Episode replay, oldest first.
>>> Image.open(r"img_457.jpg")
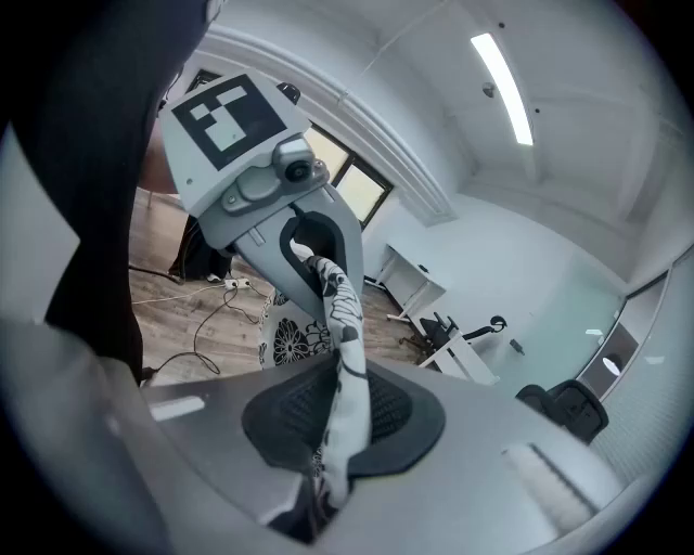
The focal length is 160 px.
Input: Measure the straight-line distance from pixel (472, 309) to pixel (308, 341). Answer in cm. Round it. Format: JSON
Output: {"answer_cm": 259}
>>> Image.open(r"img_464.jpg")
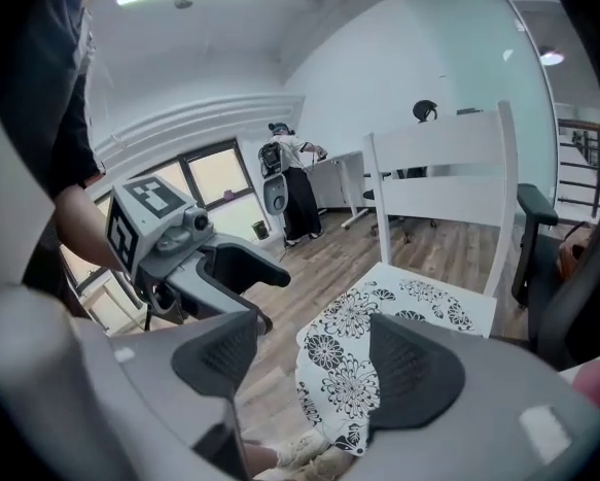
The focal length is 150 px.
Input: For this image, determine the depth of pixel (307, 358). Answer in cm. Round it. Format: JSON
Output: {"answer_cm": 30}
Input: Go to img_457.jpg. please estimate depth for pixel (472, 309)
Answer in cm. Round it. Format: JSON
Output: {"answer_cm": 199}
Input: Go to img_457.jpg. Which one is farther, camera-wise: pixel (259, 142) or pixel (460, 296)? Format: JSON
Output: {"answer": "pixel (460, 296)"}
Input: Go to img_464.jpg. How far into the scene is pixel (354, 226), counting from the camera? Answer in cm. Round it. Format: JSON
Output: {"answer_cm": 199}
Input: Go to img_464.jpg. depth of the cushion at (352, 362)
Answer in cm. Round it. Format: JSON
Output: {"answer_cm": 28}
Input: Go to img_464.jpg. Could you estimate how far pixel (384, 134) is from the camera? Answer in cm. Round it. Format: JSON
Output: {"answer_cm": 33}
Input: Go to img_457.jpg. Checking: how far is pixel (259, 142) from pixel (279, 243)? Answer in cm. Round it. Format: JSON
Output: {"answer_cm": 7}
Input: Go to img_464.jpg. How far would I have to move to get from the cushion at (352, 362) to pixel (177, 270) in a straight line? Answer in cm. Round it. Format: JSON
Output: {"answer_cm": 36}
